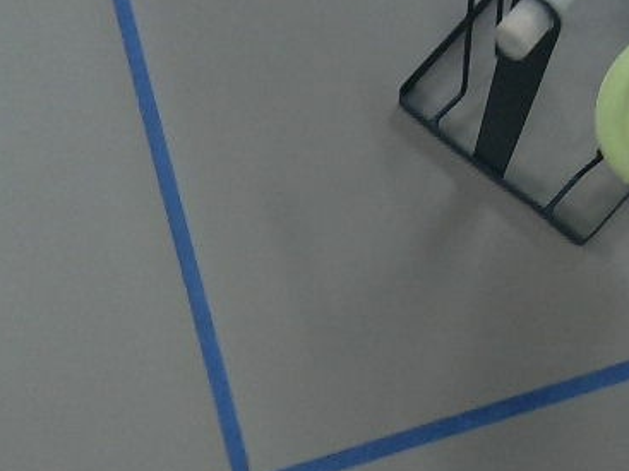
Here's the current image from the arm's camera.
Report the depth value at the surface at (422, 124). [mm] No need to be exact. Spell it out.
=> Four hundred forty-two millimetres.
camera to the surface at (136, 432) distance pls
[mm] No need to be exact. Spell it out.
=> Four hundred twenty-seven millimetres.
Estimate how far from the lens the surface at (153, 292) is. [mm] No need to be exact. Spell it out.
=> Four hundred forty-two millimetres.
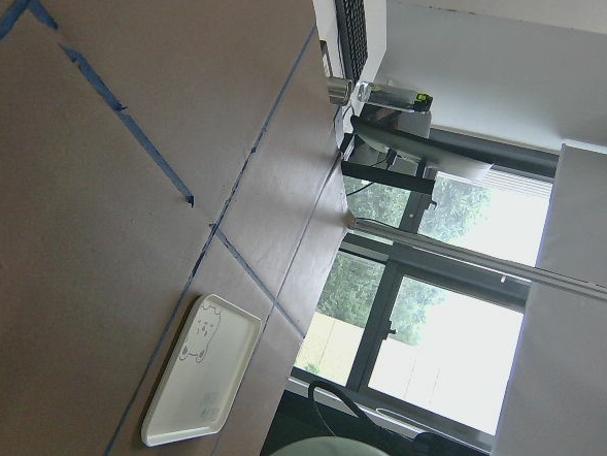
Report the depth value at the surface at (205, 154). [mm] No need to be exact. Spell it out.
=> Five hundred ninety-eight millimetres.
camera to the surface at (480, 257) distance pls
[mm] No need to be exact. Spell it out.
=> One thousand four hundred sixty-six millimetres.
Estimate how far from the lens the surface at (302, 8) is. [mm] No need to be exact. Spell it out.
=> Seven hundred forty-seven millimetres.
